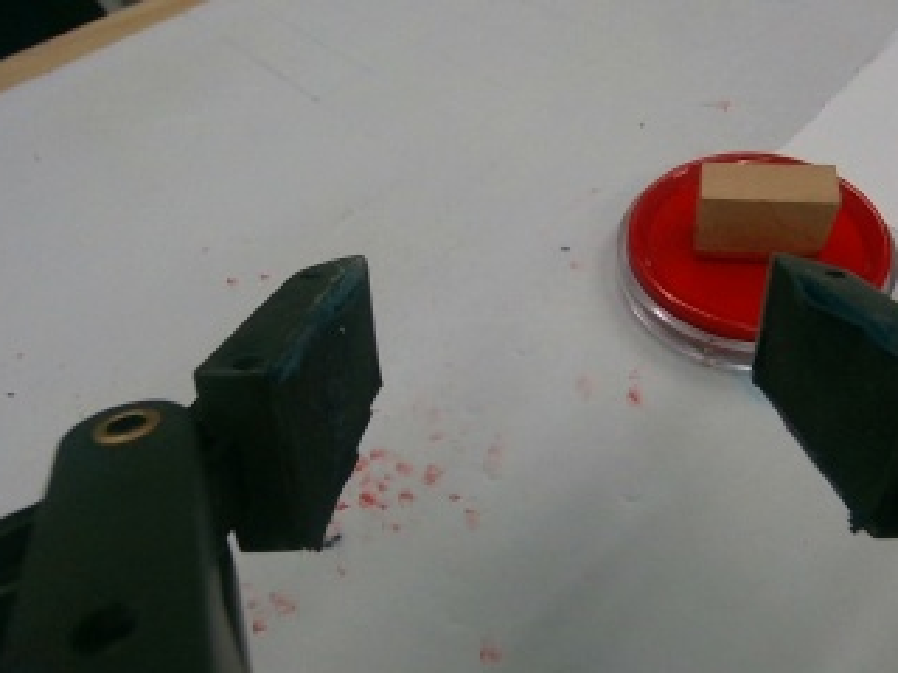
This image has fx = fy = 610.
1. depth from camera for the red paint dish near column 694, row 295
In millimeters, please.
172 millimeters
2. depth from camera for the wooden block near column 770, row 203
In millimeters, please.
163 millimeters
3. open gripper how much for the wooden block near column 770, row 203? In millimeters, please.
24 millimeters
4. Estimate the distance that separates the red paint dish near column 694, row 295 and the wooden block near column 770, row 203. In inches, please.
1.2 inches
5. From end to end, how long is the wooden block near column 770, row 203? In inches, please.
1.4 inches
